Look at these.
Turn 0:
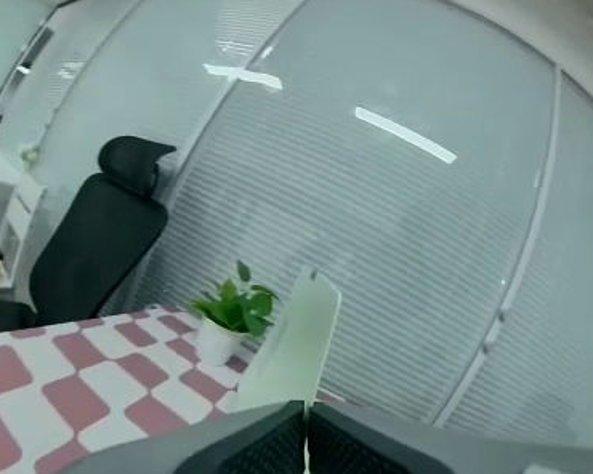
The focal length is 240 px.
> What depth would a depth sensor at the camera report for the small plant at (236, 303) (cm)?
48.6cm
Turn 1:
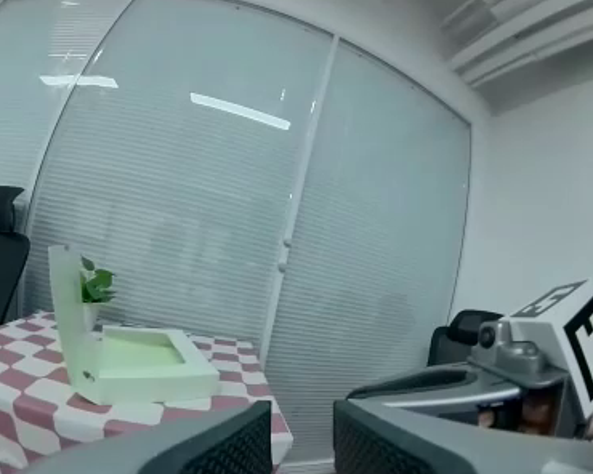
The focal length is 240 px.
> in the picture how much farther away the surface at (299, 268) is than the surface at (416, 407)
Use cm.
93.6cm
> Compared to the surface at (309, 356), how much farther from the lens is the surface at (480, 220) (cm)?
40.7cm
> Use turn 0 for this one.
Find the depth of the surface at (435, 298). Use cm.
61.4cm
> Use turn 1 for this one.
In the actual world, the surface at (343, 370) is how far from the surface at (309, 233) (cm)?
69.4cm
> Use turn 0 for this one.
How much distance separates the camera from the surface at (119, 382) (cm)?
27.6cm
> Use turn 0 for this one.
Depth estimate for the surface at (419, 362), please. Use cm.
58.6cm
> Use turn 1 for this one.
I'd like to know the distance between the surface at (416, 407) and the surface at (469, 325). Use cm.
120.2cm
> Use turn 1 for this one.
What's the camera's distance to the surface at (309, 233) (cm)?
106.9cm
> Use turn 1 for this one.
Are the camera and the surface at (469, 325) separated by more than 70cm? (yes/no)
yes
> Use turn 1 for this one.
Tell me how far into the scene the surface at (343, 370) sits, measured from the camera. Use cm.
105.3cm
